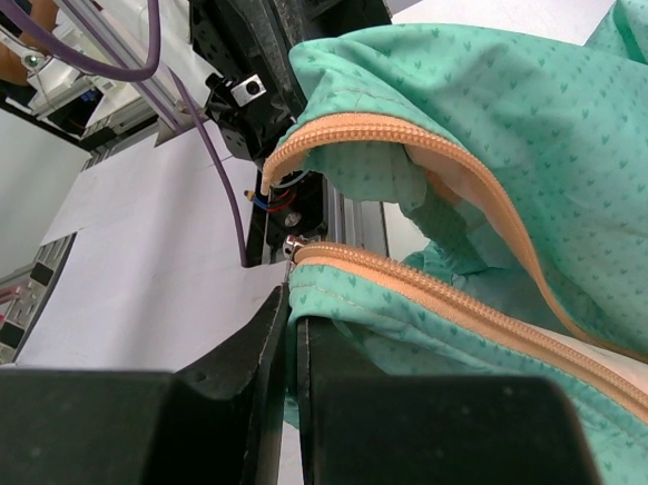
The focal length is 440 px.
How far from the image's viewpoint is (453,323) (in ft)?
0.363

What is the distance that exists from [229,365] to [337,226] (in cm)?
36.0

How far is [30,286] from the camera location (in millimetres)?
682

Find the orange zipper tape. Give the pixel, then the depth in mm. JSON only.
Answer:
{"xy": [460, 309], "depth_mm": 111}

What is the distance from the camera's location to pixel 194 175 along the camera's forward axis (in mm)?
662

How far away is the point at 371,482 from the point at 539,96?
14.0 centimetres

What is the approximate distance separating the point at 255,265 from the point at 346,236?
0.106 metres

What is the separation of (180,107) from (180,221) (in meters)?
0.281

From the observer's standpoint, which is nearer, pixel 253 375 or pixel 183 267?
pixel 253 375

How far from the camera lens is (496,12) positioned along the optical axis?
0.525m

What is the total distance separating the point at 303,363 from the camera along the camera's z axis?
8.1 centimetres

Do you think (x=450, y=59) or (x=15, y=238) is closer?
(x=450, y=59)

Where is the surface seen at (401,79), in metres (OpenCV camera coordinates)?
(0.023, -0.048, 0.130)

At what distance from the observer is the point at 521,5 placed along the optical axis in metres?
0.509

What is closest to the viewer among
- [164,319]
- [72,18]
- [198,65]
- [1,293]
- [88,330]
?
[198,65]

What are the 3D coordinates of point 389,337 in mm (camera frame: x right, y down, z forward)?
(16, 24, 111)

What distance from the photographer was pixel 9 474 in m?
0.028

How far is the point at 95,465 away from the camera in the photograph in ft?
0.093
